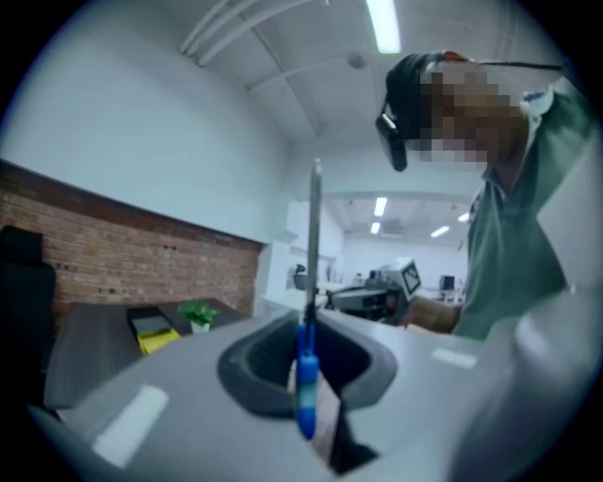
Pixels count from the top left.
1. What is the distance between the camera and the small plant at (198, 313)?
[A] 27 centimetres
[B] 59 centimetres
[B] 59 centimetres
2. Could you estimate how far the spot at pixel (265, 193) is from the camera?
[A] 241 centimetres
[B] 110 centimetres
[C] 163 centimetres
[C] 163 centimetres
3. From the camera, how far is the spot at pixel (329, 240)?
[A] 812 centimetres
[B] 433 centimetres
[B] 433 centimetres
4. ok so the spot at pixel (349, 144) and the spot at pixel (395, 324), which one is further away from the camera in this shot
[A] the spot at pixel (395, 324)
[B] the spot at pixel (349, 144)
[B] the spot at pixel (349, 144)
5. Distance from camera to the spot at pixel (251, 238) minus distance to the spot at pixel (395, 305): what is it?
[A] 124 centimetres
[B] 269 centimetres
[A] 124 centimetres
